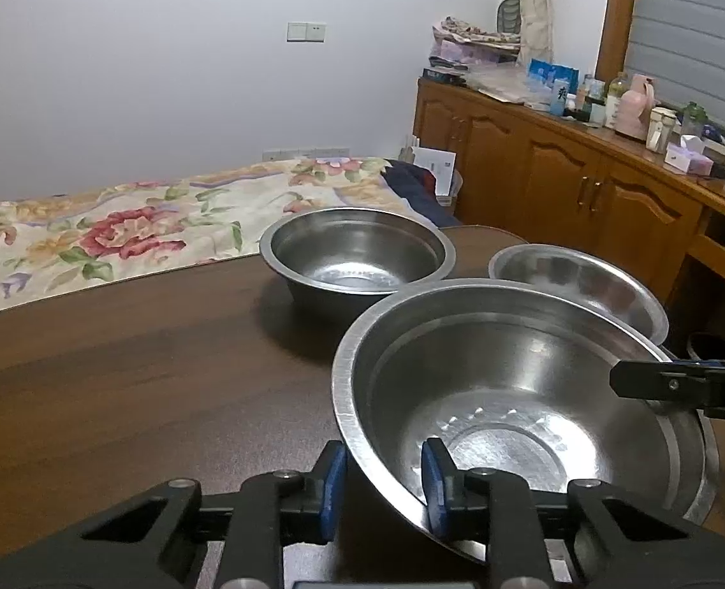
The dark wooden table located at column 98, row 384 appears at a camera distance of 244 millimeters.
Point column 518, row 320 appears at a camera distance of 243 millimeters.
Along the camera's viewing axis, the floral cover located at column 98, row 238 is 984 millimeters out.
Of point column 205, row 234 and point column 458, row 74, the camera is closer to point column 205, row 234.
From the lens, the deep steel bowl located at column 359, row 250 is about 364 millimeters away.
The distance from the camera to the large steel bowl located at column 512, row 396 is 235 millimeters.
